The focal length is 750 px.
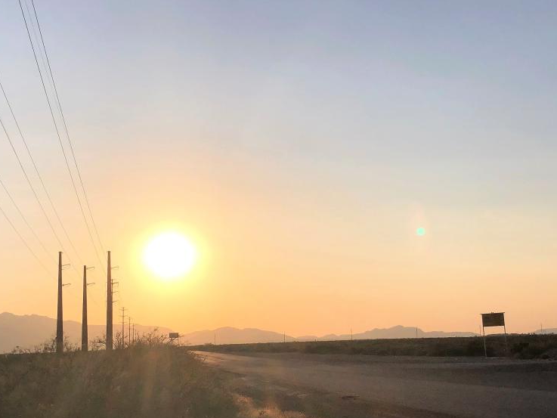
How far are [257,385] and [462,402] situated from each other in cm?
1432

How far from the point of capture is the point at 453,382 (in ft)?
110

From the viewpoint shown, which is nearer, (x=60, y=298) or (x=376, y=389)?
(x=376, y=389)

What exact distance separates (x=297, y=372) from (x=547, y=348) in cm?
3117

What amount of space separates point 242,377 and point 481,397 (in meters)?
20.6

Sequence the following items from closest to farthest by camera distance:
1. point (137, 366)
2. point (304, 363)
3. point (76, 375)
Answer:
point (76, 375) < point (137, 366) < point (304, 363)

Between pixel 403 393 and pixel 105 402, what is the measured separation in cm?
1446

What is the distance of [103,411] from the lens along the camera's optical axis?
16175 millimetres

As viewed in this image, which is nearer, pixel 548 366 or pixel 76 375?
pixel 76 375

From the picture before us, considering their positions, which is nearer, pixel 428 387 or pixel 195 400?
pixel 195 400

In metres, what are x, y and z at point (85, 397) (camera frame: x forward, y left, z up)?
(17.04, 4.32, -4.22)

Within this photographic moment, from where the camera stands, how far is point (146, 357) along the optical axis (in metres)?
27.0

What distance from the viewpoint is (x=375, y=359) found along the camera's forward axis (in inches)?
2733

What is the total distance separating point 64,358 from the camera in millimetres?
29808

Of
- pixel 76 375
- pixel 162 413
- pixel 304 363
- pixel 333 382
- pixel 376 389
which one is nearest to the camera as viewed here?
pixel 162 413

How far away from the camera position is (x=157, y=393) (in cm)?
1950

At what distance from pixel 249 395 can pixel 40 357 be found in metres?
9.01

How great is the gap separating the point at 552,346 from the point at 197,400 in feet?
192

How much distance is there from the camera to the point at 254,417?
810 inches

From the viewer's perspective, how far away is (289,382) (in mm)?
38919

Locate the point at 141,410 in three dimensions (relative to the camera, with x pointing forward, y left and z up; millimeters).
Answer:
(17143, 3085, -4551)

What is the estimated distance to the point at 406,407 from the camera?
76.3ft

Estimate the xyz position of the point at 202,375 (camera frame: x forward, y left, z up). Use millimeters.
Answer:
(29157, 2906, -6397)
